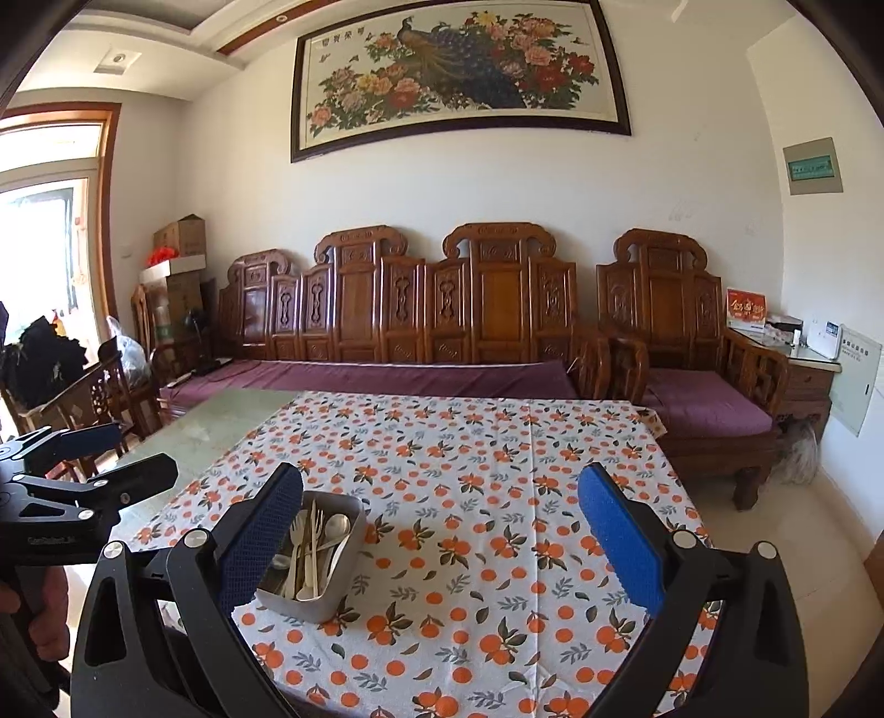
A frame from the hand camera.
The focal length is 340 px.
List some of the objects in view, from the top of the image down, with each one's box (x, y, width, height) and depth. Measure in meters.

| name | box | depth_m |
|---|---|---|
| cardboard box | [153, 214, 54, 43] | 1.689 |
| wooden sofa | [152, 223, 458, 192] | 1.516 |
| wooden armchair | [597, 229, 191, 281] | 1.016 |
| cardboard box | [140, 255, 66, 29] | 1.590 |
| cardboard box | [145, 271, 58, 73] | 1.583 |
| orange patterned tablecloth | [132, 392, 574, 326] | 0.385 |
| gray metal tray | [256, 490, 110, 134] | 0.315 |
| silver spoon | [319, 514, 31, 36] | 0.479 |

